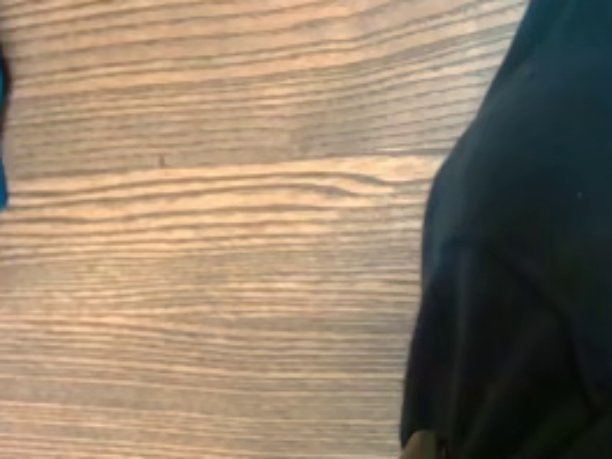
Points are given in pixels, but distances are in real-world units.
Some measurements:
Going straight from pixel column 360, row 436 to pixel column 61, row 216 covers 0.181 m.
The distance between the lens and pixel column 392, row 98 is 0.326 m.
The distance between the lens and pixel column 360, row 436 is 0.348 m.
Pixel column 61, row 216 sits 0.399 m from the camera.
The camera sees pixel column 140, row 142 at a depth of 0.378 m.
The range from the camera to pixel column 337, row 179 is 0.340 m.
As far as I can tell, pixel column 416, row 304 is 0.331 m from the camera.
